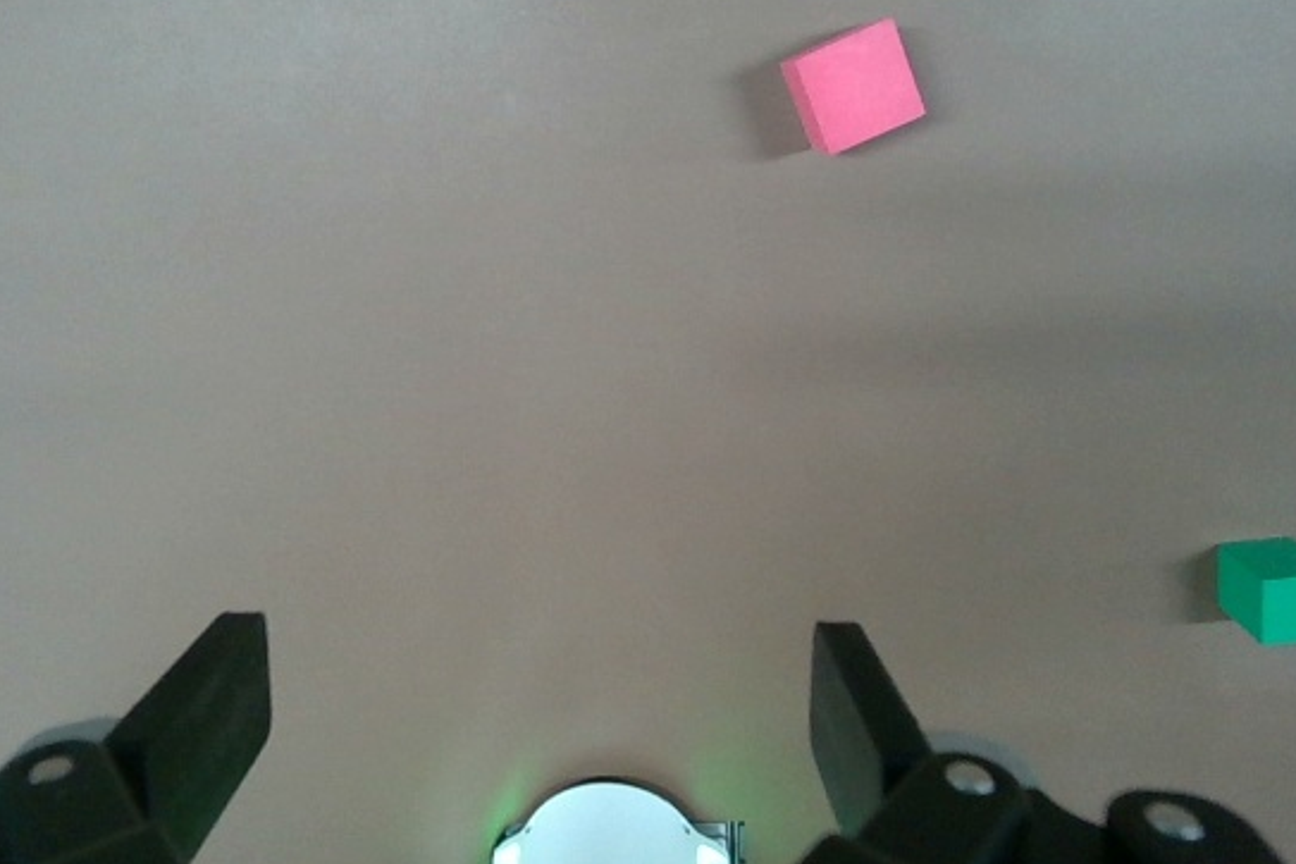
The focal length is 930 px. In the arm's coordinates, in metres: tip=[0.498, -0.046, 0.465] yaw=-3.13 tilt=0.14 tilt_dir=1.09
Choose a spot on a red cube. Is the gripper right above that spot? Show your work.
Red cube: at (853, 89)
Going straight down, the gripper lands at: (631, 267)
Offset right in the image ≈ 0.131 m
Offset up in the image ≈ 0.112 m
Image right, in the arm's axes = (cos(yaw), sin(yaw)) = (cos(-3.13), sin(-3.13)) = (-1.000, -0.012)
Image up, in the arm's axes = (-sin(yaw), cos(yaw)) = (0.012, -1.000)
Move = offset right * image right + offset up * image up = 0.131 * (-1.000, -0.012) + 0.112 * (0.012, -1.000) = (-0.130, -0.114) m
Target = tip + move = (0.498, -0.046) + (-0.130, -0.114) = (0.368, -0.160) m
Length of the move = sqrt((-0.130)^2 + (-0.114)^2) = 0.173 m
Lined up (within 0.02 m)? 0.173 >= 0.02, so no
